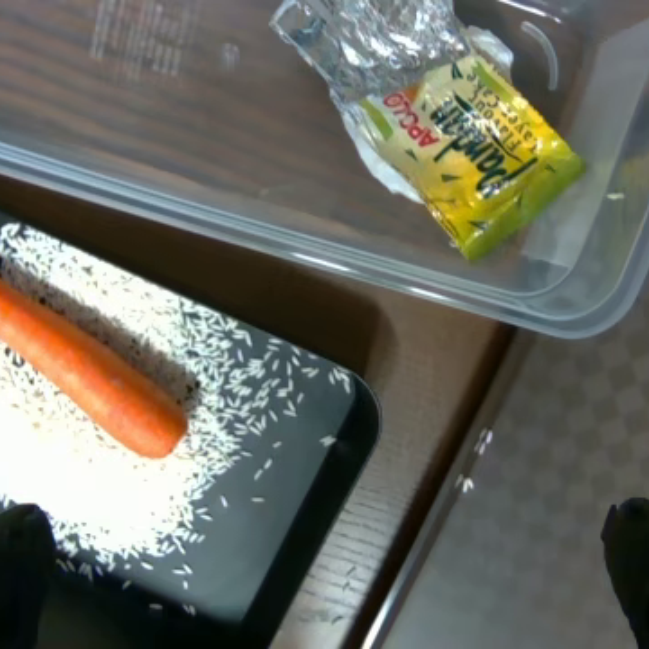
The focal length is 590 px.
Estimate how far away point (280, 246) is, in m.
0.178
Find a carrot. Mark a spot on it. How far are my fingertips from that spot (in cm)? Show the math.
Where the fingertips would meet: pixel (324, 532), depth ≈ 9.5 cm
Carrot: pixel (119, 397), depth ≈ 26.1 cm
Ahead = object depth − fingertip depth = 26.1 − 9.5 = 16.6 cm
Right of the fingertips ≈ -9.3 cm
Down from the fingertips ≈ -0.2 cm
Straight-line distance = √(ahead² + right² + down²) = √(16.6² + (-9.3)² + (-0.2)²) = 19.0 cm
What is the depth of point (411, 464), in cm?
29.5
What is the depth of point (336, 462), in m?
0.288
